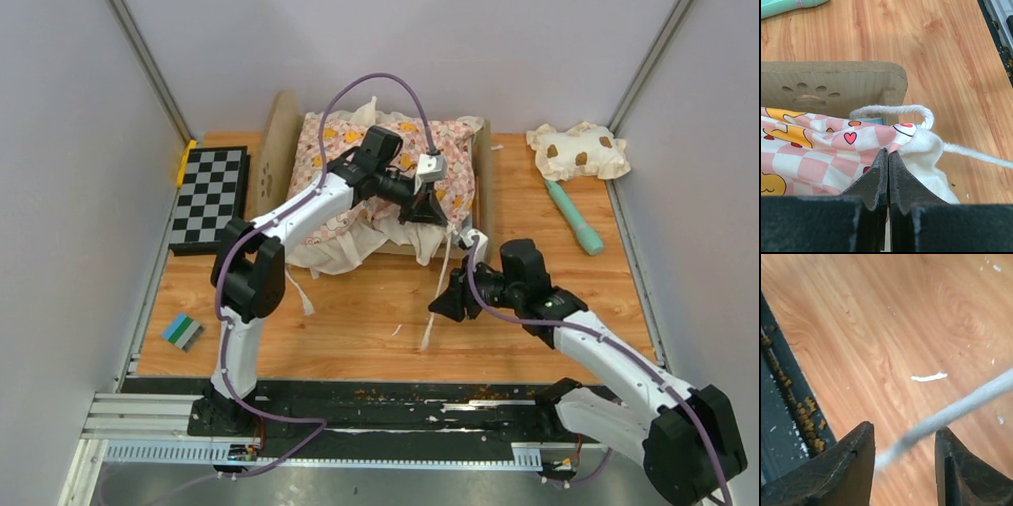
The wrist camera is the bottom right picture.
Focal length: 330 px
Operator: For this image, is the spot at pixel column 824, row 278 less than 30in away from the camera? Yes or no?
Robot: yes
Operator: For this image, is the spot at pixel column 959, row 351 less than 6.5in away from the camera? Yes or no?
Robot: no
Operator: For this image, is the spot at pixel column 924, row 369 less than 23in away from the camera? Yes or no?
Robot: yes
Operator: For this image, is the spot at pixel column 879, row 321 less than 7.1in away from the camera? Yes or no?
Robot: no
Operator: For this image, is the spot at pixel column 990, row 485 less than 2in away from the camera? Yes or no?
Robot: no
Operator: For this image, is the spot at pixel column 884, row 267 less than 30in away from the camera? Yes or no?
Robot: yes
